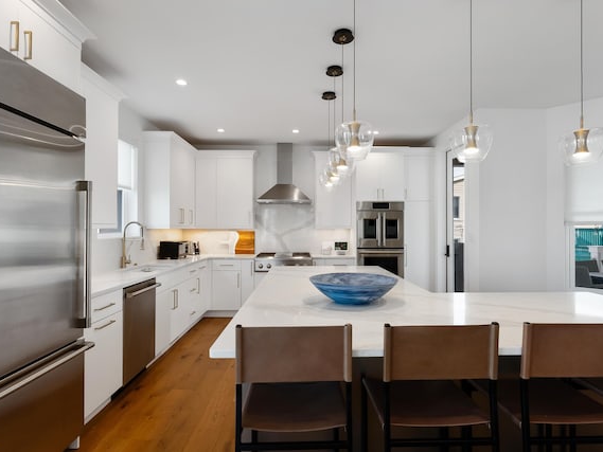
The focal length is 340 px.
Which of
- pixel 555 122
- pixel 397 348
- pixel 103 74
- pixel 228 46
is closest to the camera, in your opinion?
pixel 397 348

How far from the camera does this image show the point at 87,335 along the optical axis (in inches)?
88.9

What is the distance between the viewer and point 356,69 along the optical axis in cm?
290

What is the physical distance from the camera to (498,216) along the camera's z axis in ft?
12.8

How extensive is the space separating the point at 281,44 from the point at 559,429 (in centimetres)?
291

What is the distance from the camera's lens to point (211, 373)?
3171mm

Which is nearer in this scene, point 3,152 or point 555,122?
point 3,152

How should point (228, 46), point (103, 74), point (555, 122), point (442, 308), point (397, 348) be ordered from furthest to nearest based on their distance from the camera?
point (555, 122), point (103, 74), point (228, 46), point (442, 308), point (397, 348)

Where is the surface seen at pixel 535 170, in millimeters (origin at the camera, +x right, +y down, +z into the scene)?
(2701, -635, 3910)

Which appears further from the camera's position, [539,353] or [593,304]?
[593,304]

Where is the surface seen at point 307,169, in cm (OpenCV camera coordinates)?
(11, -91, 561)

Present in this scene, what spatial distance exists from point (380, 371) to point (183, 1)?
2376 millimetres

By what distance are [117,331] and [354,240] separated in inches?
136

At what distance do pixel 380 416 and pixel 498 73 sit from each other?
3.03 m

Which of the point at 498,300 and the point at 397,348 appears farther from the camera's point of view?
the point at 498,300

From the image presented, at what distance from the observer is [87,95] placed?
249 centimetres

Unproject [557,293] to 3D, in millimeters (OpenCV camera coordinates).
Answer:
(1749, 462, 2309)

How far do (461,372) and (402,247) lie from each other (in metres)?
3.94

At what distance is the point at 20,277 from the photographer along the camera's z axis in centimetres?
150

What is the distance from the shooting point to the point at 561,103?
3.68 m

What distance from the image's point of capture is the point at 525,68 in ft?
9.49

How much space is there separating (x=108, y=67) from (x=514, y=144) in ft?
13.7

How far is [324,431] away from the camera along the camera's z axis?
1634mm
